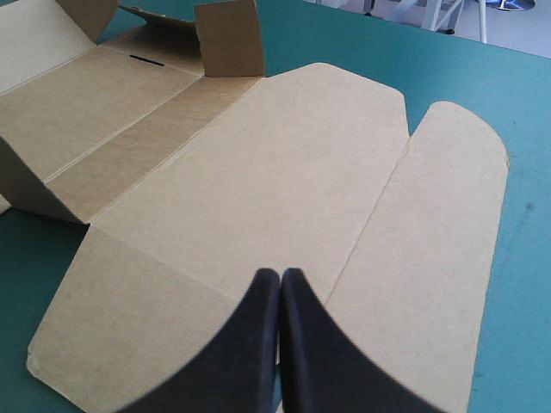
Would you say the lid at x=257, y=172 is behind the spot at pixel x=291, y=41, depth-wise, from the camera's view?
no
